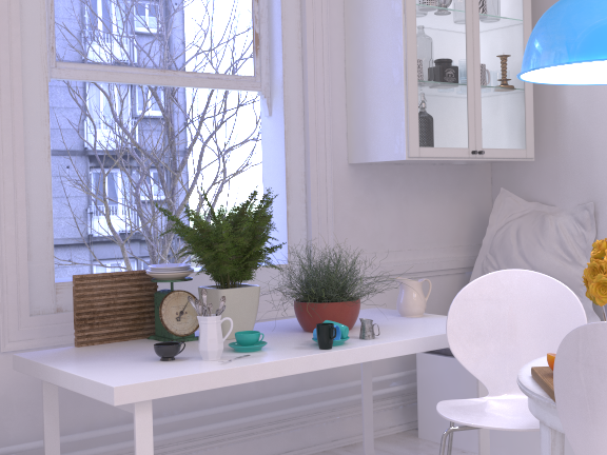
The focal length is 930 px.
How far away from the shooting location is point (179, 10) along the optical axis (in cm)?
384

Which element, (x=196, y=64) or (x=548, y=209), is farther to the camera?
(x=548, y=209)

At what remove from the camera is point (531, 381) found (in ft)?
7.36

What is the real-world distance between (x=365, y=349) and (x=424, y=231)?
162cm

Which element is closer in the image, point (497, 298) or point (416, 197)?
point (497, 298)

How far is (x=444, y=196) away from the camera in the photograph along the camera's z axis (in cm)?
454

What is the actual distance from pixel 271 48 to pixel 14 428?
1860 mm

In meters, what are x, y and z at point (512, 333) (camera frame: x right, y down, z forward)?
(0.67, 0.34, 2.95)

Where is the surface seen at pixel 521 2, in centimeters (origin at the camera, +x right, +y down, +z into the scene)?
(101, -105, 427)

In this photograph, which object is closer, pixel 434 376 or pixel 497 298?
pixel 497 298

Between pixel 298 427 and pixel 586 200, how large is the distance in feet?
5.48

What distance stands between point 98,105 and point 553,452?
5547mm

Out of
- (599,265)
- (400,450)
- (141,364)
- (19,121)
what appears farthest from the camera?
(400,450)

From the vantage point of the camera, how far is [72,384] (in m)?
2.65

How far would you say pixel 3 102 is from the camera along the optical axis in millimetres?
3277

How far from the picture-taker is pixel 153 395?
250 cm

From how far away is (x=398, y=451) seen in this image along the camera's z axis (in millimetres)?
3969

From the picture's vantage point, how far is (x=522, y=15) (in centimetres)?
427

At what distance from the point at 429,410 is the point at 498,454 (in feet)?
1.38

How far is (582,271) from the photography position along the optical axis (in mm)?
4223

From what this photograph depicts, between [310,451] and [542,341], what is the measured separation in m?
1.41

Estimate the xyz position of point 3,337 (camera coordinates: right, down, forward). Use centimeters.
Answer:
(-102, 38, 328)

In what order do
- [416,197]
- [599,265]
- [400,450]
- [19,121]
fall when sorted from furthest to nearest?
[416,197] → [400,450] → [19,121] → [599,265]
